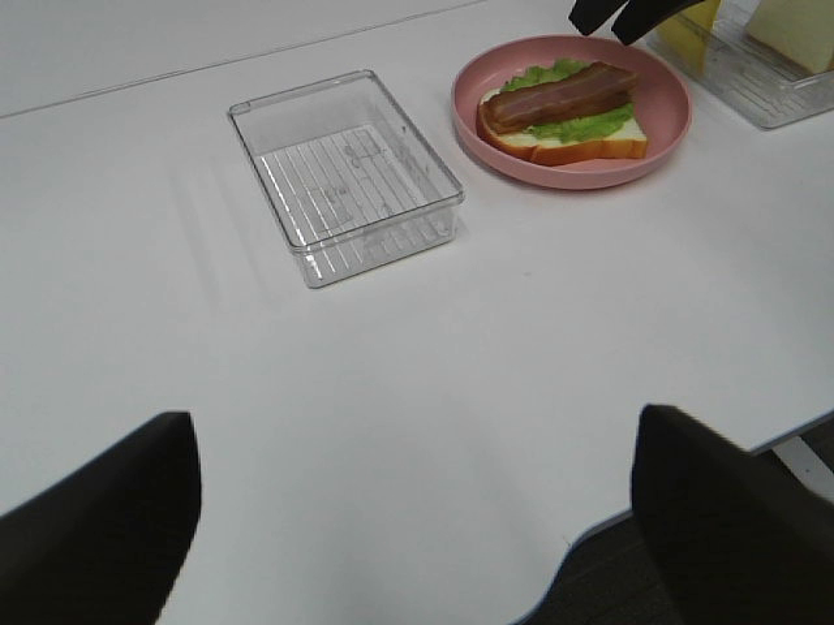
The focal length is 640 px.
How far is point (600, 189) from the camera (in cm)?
53.4
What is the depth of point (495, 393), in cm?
40.8
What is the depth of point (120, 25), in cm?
74.1
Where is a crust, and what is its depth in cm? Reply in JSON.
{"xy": [601, 149], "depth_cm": 54.2}
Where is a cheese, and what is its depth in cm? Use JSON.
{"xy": [798, 26], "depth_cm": 62.0}
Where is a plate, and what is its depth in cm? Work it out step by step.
Location: (661, 94)
Opposite edges: (452, 111), (691, 111)
Size in pixels = 691 - 452 = 239 px
Real size: about 20.3 cm
Depth = focal length * real size / size in pixels = 640 * 20.3 / 239 = 54.4 cm
